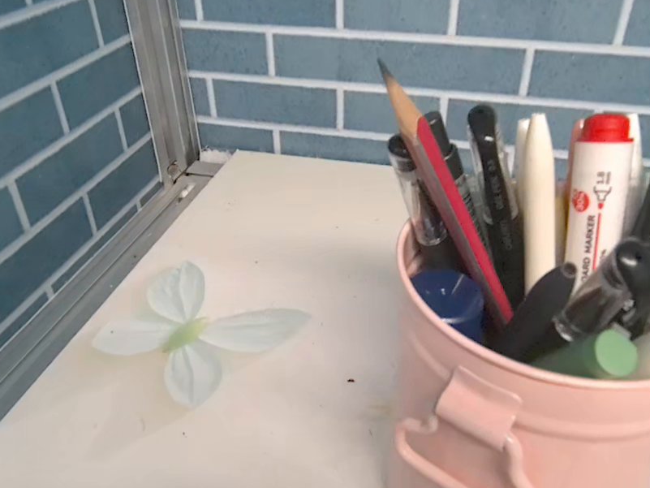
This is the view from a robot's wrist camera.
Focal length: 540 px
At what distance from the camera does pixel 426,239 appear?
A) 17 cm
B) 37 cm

A

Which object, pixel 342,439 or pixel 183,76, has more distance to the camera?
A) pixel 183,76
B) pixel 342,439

A

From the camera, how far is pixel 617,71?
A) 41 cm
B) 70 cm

A

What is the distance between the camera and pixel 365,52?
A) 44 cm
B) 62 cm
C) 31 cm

A

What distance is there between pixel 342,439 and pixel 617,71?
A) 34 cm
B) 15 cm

A

